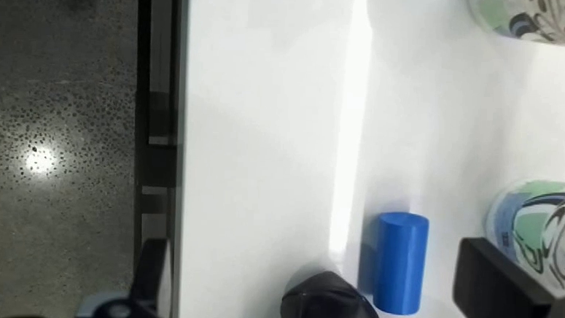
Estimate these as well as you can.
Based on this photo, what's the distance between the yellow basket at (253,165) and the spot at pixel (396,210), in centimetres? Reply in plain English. I don't see the yellow basket anywhere in the frame.
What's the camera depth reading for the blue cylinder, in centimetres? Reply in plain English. That's 35.8 cm.
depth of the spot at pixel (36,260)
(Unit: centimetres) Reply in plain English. It's 115.1 cm away.
